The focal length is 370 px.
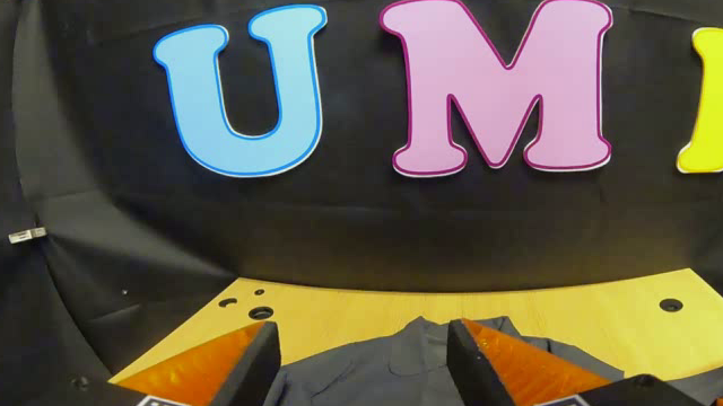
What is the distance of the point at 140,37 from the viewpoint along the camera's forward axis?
1.732ft

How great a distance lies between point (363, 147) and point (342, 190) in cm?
9.8

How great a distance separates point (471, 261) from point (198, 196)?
0.556m

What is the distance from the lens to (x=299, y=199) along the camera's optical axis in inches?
25.68

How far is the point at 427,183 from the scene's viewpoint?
592 mm

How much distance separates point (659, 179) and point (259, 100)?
0.727 meters

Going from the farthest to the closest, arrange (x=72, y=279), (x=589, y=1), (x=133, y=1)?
(x=72, y=279), (x=133, y=1), (x=589, y=1)

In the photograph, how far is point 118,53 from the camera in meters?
0.547

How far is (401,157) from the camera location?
57.3cm

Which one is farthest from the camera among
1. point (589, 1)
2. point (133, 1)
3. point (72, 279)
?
point (72, 279)

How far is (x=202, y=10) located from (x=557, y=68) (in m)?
0.591

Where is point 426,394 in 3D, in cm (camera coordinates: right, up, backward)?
(9.2, -32.1, -45.6)

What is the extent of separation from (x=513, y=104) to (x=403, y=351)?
48.0 cm

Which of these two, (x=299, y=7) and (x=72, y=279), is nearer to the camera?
(x=299, y=7)

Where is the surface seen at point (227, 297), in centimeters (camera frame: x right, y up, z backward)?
(-29.9, -24.8, -75.5)

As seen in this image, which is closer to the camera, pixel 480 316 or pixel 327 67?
pixel 327 67

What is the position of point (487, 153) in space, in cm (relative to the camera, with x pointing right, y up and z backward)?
(19.9, 8.5, -53.9)

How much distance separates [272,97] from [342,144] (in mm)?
147

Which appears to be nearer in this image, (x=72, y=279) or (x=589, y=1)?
(x=589, y=1)

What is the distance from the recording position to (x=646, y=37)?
38.4 cm

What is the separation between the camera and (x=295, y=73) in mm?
529

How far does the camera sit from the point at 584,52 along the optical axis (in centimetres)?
42.3

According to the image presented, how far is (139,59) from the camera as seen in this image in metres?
0.548
